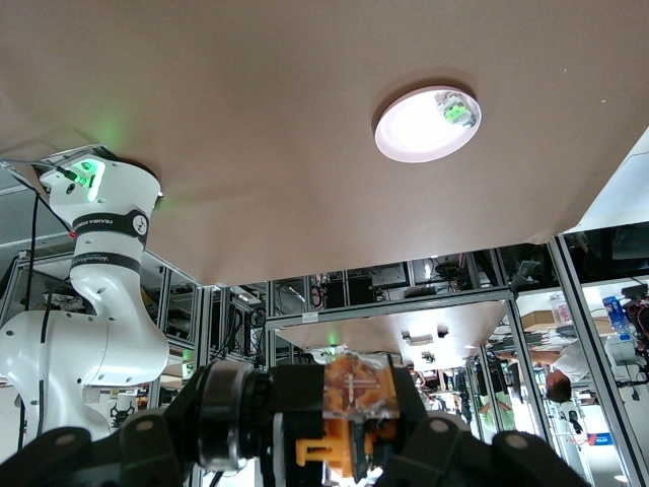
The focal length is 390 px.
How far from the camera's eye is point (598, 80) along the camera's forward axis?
634 millimetres

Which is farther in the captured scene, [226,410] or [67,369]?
[67,369]

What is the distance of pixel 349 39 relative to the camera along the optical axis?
0.54 m

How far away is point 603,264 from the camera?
1932 millimetres

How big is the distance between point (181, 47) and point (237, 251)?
65.7 cm

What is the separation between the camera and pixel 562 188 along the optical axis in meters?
0.93

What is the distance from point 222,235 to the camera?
1.03m

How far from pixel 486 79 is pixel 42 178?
0.82 meters

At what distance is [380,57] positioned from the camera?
0.57 meters

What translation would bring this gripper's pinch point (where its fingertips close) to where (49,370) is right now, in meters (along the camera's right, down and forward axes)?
(-0.365, 0.103, 0.360)

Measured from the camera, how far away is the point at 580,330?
1081 millimetres

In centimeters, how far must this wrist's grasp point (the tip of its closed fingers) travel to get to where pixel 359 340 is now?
241.3

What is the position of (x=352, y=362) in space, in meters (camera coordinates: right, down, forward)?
(0.009, 0.041, 0.139)

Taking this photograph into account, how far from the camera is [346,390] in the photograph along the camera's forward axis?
0.412ft

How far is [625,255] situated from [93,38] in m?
2.23

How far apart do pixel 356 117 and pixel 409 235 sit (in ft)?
1.67

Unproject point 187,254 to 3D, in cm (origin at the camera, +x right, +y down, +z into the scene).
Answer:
(-40.1, 1.8, 111.9)

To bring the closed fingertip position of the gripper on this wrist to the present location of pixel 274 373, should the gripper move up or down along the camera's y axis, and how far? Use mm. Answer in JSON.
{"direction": "up", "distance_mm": 20}

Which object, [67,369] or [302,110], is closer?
[67,369]

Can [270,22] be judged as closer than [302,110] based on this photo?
Yes

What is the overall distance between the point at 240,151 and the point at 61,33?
0.31 m

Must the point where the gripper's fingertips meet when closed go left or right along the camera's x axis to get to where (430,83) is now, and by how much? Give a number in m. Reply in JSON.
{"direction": "right", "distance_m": 0.173}

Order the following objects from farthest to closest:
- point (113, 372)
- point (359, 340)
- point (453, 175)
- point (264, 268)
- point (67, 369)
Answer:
point (359, 340)
point (264, 268)
point (453, 175)
point (113, 372)
point (67, 369)

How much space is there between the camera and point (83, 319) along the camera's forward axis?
0.60 metres

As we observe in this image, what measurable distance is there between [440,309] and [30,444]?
2003mm

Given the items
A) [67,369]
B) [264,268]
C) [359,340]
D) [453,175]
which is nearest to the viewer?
[67,369]

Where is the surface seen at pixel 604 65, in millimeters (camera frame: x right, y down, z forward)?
(432, -284, 607)
